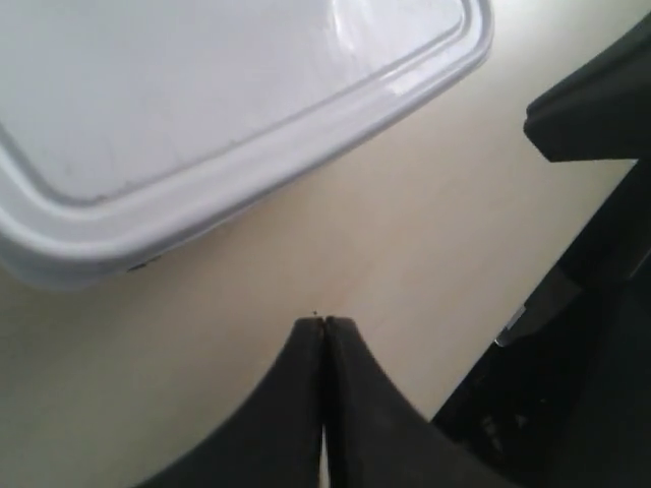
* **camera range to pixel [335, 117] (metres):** 0.139
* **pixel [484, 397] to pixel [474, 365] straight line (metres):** 0.029
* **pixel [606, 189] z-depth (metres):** 0.309
